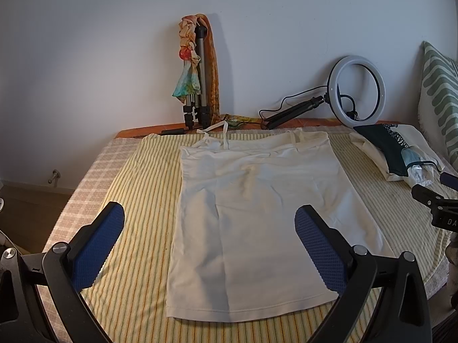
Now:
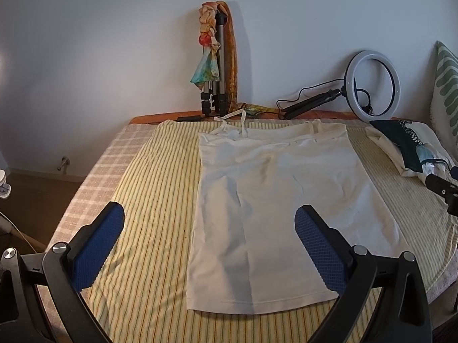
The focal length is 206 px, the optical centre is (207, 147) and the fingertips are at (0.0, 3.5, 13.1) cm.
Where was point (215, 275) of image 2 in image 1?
[193, 285]
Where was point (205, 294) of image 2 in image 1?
[183, 303]
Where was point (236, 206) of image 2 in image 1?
[214, 219]
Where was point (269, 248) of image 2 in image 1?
[246, 259]
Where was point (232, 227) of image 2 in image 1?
[209, 240]
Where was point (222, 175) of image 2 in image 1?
[201, 188]
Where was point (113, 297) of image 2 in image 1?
[100, 305]
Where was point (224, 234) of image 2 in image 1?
[201, 246]
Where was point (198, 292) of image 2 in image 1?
[177, 300]
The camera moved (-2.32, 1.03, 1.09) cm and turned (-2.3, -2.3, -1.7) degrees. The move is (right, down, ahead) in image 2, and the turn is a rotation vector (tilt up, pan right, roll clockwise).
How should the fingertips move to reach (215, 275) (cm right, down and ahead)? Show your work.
In image 1: (193, 285)
Lens distortion: too large to triangulate
Estimated depth ≈ 21.1 cm
Right of the camera ≈ 1.0 cm
Down from the camera ≈ 15.3 cm
From the fingertips = (right, down, depth) - fingertips = (1.0, 15.3, 21.1) - (0.0, 3.5, 13.1) = (1.0, 11.8, 8.0) cm
Would the fingertips close on that exact spot? no
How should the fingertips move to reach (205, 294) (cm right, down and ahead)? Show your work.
In image 1: (183, 303)
Lens distortion: too large to triangulate
Estimated depth ≈ 19.2 cm
Right of the camera ≈ -0.3 cm
Down from the camera ≈ 16.9 cm
From the fingertips = (right, down, depth) - fingertips = (-0.3, 16.9, 19.2) - (0.0, 3.5, 13.1) = (-0.3, 13.4, 6.1) cm
Would the fingertips close on that exact spot? no
